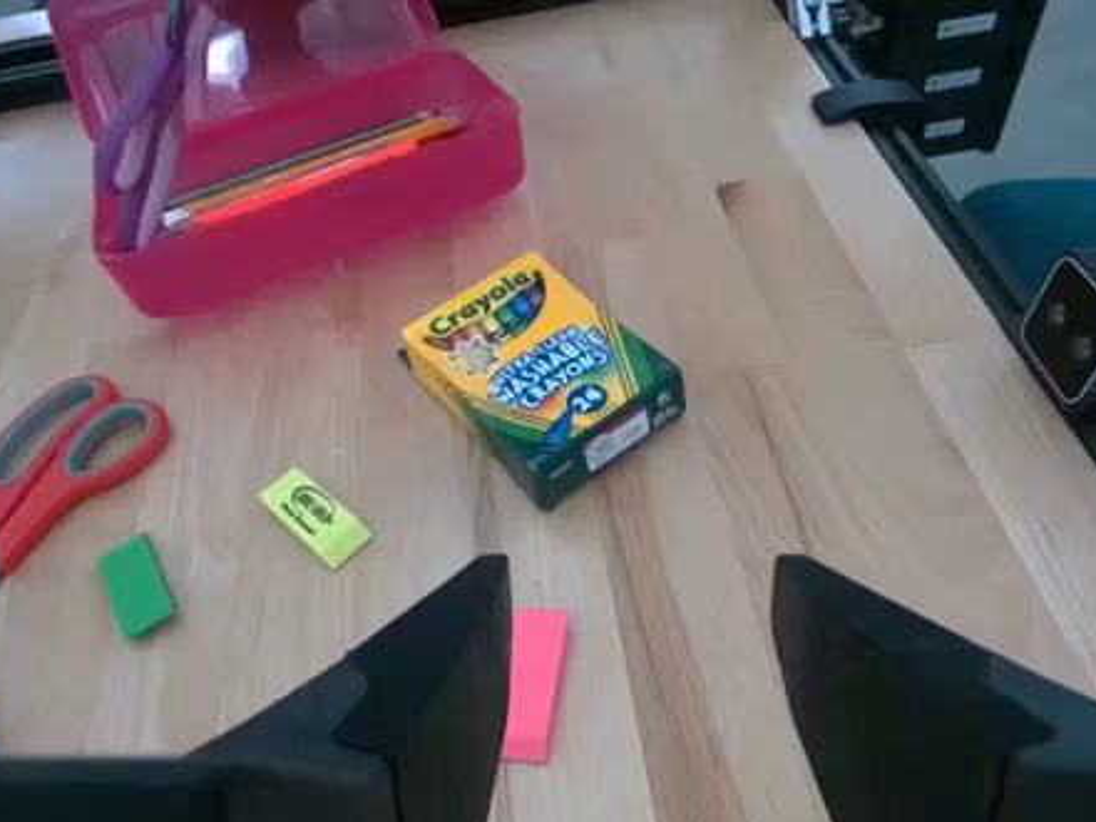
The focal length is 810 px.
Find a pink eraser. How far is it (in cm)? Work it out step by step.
Location: (535, 684)
Endpoints: (531, 764), (542, 610)
Size in pixels = √((542 − 531)² + (764 − 610)²) = 154 px
Actual size ≈ 5.0 cm
Distance from the camera = focal length × actual size ÷ size in pixels = 810 × 5.0 ÷ 154 = 26.3 cm
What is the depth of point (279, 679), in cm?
27.8
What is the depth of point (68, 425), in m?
0.355
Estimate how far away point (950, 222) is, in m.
0.383
